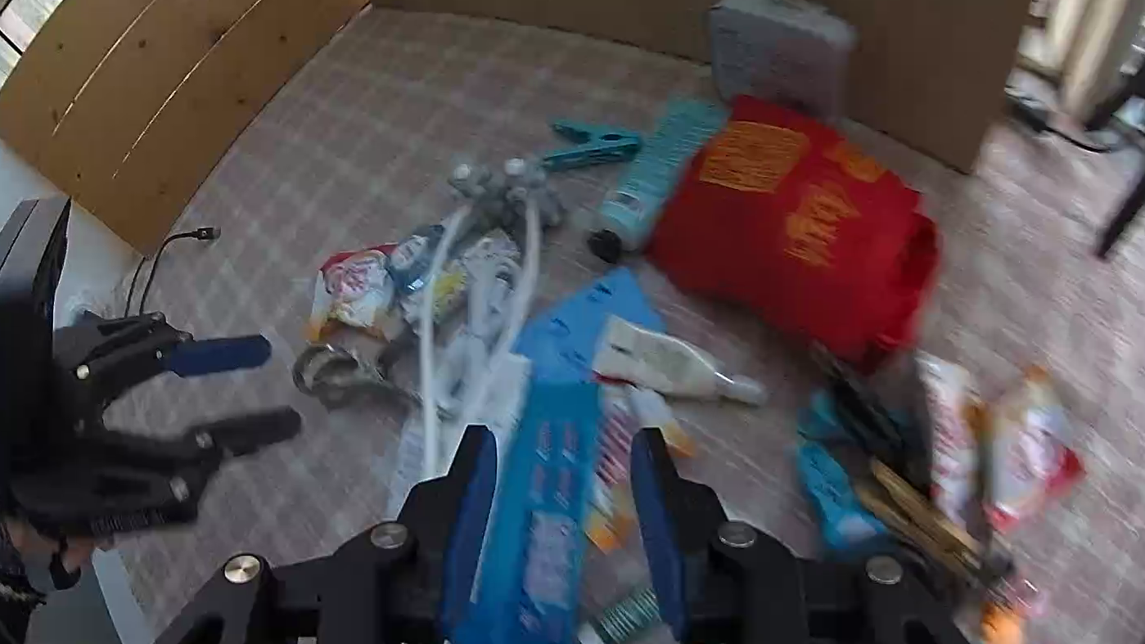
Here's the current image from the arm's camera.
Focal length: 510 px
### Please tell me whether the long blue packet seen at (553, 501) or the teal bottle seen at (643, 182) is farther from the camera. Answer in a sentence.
Between the long blue packet seen at (553, 501) and the teal bottle seen at (643, 182), the greater distance from the camera belongs to the teal bottle.

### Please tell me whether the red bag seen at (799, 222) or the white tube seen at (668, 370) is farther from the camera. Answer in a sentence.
Between the red bag seen at (799, 222) and the white tube seen at (668, 370), the greater distance from the camera belongs to the white tube.

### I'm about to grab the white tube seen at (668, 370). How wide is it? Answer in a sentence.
The breadth of the white tube seen at (668, 370) is about 22 millimetres.

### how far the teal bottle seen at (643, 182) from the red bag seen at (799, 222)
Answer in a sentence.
The vector from the teal bottle seen at (643, 182) to the red bag seen at (799, 222) has a length of 81 millimetres.

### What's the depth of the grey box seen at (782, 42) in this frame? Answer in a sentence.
From where the picture was taken, the grey box seen at (782, 42) is about 185 millimetres away.

